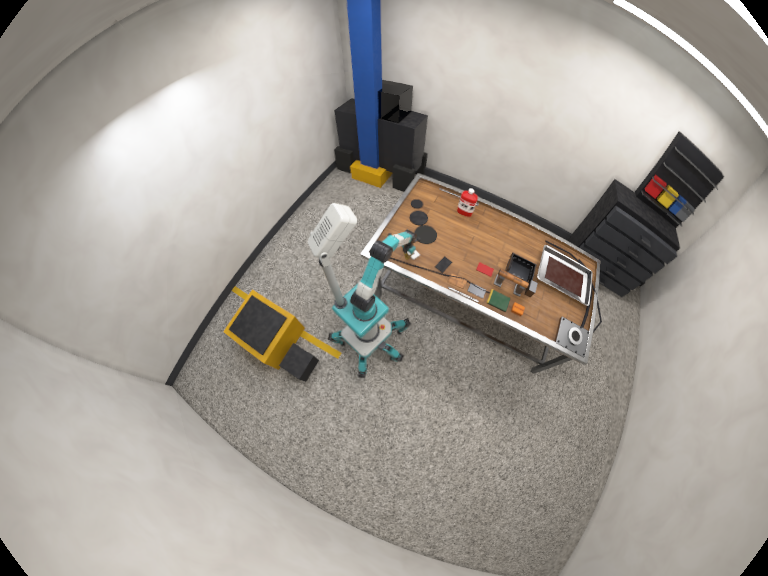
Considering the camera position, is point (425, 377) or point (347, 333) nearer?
point (347, 333)

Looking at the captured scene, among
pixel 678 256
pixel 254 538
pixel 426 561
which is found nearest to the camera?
pixel 254 538

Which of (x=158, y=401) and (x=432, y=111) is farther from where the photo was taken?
(x=432, y=111)

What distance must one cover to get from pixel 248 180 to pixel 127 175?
1.270 m

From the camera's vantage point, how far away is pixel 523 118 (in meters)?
2.196

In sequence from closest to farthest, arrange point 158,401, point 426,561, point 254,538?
point 254,538 → point 426,561 → point 158,401

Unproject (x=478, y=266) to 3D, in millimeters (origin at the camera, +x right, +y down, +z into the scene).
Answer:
(721, -164, 2019)

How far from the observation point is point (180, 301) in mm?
2160

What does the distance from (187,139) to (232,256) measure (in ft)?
4.517

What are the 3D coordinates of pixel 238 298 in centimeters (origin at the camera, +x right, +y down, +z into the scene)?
(-162.4, 11.7, 279.0)

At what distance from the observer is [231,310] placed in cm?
272.7

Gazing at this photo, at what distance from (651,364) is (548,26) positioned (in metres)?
3.616

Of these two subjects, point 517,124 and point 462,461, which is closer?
point 462,461

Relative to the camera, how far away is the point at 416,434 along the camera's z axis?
2.201 metres

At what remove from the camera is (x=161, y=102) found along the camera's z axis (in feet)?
3.755

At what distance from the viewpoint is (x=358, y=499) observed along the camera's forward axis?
1.934 meters

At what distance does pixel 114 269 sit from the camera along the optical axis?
1.367 metres

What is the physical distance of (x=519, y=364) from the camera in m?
2.445

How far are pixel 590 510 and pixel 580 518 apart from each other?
0.150 m

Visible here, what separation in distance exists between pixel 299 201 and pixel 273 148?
92.0cm

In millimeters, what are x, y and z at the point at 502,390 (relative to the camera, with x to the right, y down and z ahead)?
(1130, 977, 2344)

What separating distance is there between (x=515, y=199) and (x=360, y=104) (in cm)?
220.0

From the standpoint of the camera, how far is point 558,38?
1305mm
